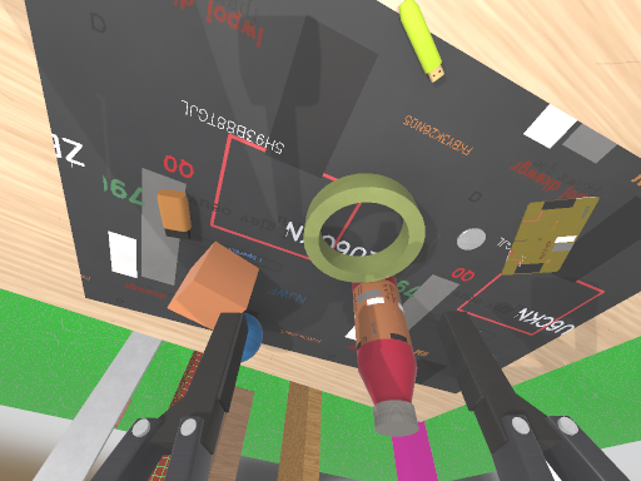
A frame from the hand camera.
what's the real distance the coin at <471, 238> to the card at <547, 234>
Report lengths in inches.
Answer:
approx 2.6 in
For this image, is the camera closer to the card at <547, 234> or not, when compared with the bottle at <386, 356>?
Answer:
nope
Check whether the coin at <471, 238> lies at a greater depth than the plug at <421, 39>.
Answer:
yep
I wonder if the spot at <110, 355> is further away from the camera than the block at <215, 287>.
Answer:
yep
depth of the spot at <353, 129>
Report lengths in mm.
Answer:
That's 193 mm.
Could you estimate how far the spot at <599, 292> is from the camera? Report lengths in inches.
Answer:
Roughly 11.3 in from the viewpoint.
